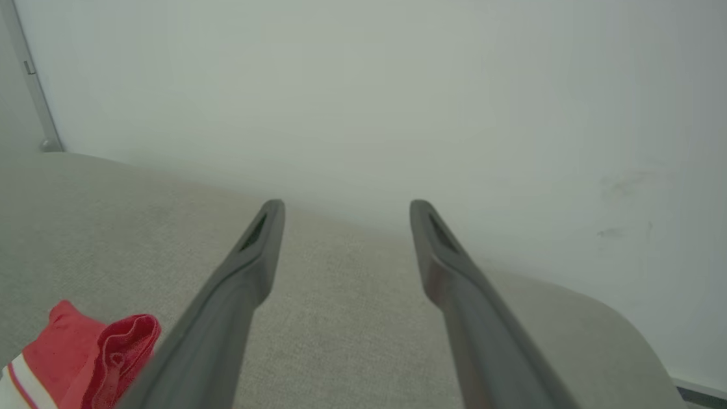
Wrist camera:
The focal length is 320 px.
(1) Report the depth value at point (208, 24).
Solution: Point (208, 24) sits about 59.3cm away.
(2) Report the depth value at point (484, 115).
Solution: Point (484, 115) sits about 55.4cm away.
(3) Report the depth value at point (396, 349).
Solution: Point (396, 349) sits about 33.7cm away.
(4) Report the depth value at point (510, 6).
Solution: Point (510, 6) sits about 46.8cm away.
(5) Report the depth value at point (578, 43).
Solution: Point (578, 43) sits about 47.1cm away.
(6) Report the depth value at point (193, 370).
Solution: Point (193, 370) sits about 5.8cm away.
